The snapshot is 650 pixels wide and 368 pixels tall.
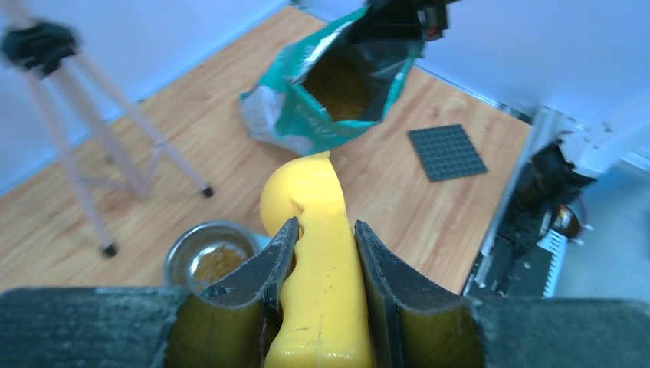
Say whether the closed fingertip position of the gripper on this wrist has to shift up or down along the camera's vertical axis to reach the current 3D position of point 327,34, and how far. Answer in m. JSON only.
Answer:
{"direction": "up", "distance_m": 0.171}

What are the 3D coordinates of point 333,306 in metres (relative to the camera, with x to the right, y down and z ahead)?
(0.001, 0.031, 0.087)

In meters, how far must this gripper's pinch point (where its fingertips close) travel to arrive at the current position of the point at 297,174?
0.035

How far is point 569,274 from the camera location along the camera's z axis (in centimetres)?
57.3

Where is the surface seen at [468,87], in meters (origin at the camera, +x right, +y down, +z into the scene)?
(0.362, -0.264, 0.867)

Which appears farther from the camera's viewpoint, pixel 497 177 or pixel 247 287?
pixel 497 177

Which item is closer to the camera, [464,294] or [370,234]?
[370,234]

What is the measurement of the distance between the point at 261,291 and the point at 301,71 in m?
0.284

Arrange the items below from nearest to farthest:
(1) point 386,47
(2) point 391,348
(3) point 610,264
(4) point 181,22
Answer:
(2) point 391,348 → (1) point 386,47 → (3) point 610,264 → (4) point 181,22

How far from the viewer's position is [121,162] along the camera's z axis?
1.544 feet

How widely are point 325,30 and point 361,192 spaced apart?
33.5 cm

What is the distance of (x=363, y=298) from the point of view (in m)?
0.095

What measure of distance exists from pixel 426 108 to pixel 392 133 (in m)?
0.122

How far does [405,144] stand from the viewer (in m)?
0.692

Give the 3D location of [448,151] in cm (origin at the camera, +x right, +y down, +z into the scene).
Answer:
(24.4, -7.4, 68.5)

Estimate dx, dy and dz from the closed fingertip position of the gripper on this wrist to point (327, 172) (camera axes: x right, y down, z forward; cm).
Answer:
(0.0, -2.5, 2.0)

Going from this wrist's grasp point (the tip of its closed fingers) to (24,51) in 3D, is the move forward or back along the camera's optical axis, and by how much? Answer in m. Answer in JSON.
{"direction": "forward", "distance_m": 0.145}

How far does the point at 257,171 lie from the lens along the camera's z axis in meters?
0.621

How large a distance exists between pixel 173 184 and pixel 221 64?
0.331 metres

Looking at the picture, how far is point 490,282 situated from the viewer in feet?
1.810

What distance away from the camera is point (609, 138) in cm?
46.0

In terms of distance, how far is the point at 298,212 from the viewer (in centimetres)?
15.7

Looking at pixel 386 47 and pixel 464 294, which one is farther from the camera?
pixel 464 294

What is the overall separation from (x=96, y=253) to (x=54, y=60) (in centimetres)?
31.7

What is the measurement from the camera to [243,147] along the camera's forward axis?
2.119 ft

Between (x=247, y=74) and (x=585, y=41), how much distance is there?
717mm

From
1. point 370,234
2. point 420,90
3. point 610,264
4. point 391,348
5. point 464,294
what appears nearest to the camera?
point 391,348
